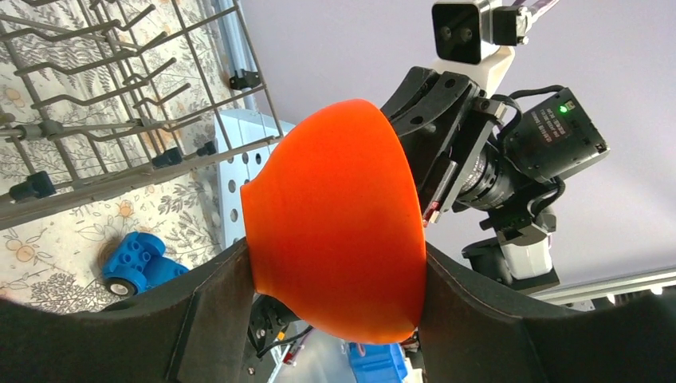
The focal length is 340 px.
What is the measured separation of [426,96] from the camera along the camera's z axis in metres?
0.226

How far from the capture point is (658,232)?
0.747 meters

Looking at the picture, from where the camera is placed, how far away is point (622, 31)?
0.661m

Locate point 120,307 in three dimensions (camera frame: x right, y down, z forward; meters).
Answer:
(-0.046, 0.023, 0.071)

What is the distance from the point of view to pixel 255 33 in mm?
825

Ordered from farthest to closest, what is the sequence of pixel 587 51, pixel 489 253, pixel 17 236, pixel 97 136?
1. pixel 587 51
2. pixel 489 253
3. pixel 97 136
4. pixel 17 236

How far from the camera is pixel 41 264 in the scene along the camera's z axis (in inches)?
10.61

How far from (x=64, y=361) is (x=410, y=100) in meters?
0.224

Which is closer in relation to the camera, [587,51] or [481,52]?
[481,52]

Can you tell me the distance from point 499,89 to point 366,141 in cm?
71.7

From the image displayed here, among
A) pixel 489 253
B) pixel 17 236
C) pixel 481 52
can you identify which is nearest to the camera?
pixel 481 52

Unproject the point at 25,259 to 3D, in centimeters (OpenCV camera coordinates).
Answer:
(-24.1, 4.9, 26.0)

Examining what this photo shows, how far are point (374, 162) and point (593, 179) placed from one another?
82.9 cm

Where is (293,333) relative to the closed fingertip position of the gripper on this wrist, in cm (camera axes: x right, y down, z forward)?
(-8.3, 23.8, 48.7)

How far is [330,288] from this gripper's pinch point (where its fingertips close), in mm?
33

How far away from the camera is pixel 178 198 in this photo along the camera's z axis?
444mm

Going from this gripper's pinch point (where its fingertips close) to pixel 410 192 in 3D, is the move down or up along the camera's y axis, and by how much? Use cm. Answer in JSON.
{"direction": "up", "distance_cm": 2.0}

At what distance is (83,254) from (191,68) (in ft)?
1.210

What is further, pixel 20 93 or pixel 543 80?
pixel 543 80

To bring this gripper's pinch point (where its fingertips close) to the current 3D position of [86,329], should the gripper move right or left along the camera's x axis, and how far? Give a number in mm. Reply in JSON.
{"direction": "left", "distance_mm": 32}

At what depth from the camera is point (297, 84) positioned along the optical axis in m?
0.834

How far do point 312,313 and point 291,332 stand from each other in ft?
1.808

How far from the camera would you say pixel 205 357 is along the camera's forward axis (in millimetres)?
85

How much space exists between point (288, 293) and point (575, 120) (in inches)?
9.59

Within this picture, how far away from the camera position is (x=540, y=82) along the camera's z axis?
2.326 ft

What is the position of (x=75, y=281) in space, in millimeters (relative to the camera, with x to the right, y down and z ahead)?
(-227, 74, 290)

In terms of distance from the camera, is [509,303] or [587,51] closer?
[509,303]
